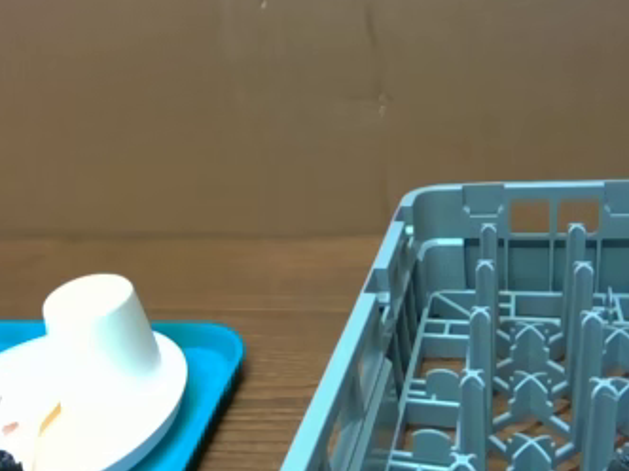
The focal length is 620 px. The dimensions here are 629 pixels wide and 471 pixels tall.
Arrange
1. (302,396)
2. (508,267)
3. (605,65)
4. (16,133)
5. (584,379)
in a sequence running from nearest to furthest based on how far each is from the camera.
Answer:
(584,379)
(302,396)
(508,267)
(605,65)
(16,133)

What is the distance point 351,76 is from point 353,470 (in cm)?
41.4

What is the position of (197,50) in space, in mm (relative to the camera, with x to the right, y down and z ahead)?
(-116, -184, 617)

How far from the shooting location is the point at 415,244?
1.445 feet

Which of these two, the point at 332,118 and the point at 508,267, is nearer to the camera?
the point at 508,267

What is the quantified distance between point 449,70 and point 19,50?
0.458m

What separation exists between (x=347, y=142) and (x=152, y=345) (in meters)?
0.301

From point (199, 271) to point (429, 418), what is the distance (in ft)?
1.074

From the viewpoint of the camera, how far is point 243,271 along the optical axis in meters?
0.604

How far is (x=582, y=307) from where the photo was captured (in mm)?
396

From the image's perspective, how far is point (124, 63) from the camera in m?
0.645

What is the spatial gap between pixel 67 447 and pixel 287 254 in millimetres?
306

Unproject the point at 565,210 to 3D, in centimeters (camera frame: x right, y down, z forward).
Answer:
(18.0, -1.8, 44.2)

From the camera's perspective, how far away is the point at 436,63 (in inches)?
22.18

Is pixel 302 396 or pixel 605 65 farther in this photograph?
pixel 605 65

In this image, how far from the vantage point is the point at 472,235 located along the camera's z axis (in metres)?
0.454

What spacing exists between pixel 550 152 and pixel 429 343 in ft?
0.830

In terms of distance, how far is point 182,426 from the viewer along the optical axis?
386 mm

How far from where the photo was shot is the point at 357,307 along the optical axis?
30.7 centimetres

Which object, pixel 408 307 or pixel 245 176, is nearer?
pixel 408 307

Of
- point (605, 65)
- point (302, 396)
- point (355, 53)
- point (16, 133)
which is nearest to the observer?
point (302, 396)

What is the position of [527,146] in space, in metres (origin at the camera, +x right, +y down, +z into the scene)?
(0.198, -0.082, 0.572)

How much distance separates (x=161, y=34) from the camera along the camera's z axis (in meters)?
0.621
